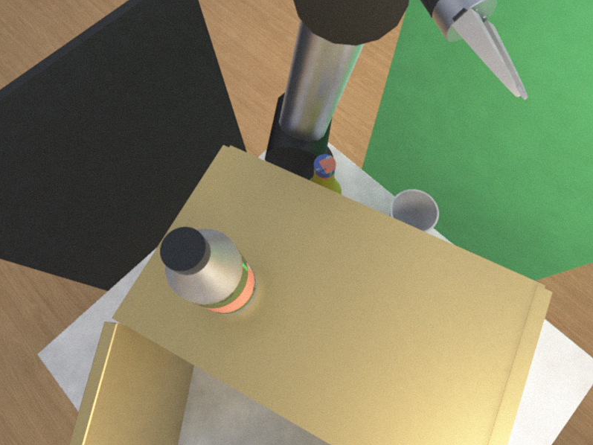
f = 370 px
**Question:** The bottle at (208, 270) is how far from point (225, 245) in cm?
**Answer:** 2.7 centimetres

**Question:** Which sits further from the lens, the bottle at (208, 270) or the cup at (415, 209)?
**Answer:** The cup

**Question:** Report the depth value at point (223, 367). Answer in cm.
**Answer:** 35.7 centimetres

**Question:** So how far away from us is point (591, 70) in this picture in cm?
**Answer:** 65.4 centimetres

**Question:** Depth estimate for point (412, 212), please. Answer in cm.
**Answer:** 70.6 centimetres

